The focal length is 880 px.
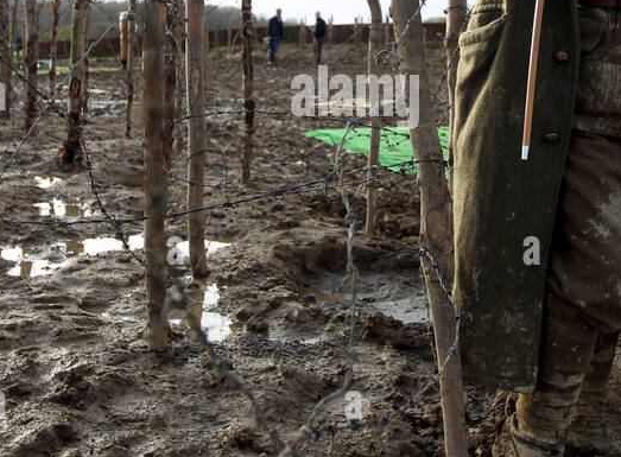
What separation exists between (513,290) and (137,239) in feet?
12.8

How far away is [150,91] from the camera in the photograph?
290cm

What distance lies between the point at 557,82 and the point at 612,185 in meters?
0.32

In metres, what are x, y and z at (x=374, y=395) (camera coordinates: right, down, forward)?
(0.25, 0.63, 3.37)

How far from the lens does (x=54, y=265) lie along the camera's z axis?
16.8ft

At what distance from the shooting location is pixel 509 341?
2311 millimetres

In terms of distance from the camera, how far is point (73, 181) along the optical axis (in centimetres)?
769

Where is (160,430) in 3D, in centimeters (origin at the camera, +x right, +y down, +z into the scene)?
(-50, 68, 307)

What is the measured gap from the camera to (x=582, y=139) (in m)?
2.30

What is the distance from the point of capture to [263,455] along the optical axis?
2.86 metres

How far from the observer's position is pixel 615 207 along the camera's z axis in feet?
7.56

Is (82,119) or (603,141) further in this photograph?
(82,119)

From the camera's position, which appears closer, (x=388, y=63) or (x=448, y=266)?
(x=448, y=266)

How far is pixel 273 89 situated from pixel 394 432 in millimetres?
16262

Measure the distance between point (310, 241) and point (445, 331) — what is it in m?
3.15

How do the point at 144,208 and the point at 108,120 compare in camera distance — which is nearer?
the point at 144,208

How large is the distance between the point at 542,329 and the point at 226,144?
7651 millimetres

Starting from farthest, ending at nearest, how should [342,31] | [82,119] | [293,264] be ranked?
[342,31] > [82,119] > [293,264]

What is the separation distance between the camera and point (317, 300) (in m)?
4.58

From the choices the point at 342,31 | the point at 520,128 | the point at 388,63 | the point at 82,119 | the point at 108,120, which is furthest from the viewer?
the point at 342,31

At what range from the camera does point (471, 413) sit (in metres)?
3.09

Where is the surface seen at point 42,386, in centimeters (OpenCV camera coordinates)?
(-99, 58, 338)

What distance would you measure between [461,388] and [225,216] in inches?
168
